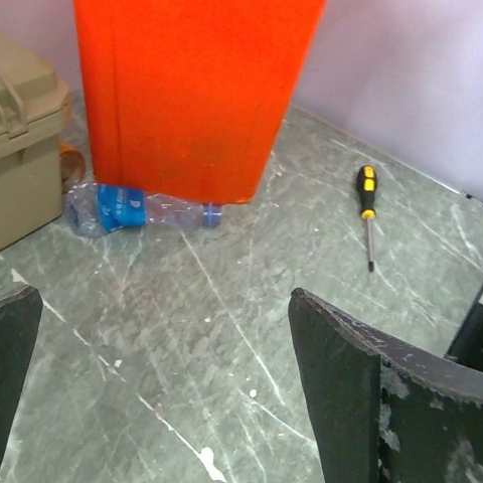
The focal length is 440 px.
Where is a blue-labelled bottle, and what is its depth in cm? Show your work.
Position in the image: (106, 208)
Edge pixels: (63, 207), (218, 224)
Apparent span = √((218 - 63)² + (224 - 207)²) = 156 px
Physical span ≈ 20.2 cm
Distance from the camera = focal length × physical span / apparent span = 440 × 20.2 / 156 = 57.0 cm
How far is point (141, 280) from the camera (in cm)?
52.3
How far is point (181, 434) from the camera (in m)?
0.41
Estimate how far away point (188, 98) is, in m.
0.49
